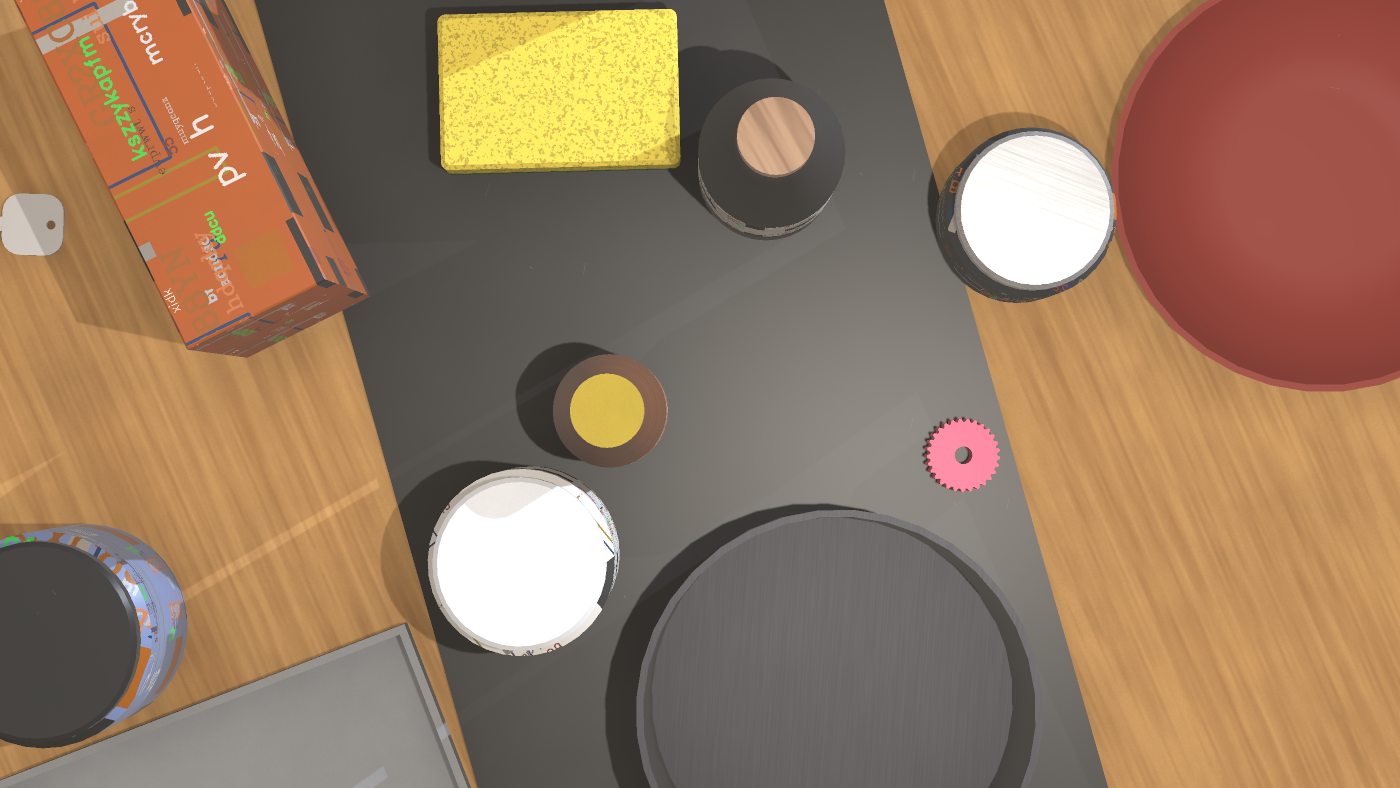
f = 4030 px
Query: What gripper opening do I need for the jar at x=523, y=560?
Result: 8 centimeters.
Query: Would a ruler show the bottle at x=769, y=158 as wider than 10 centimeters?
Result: No.
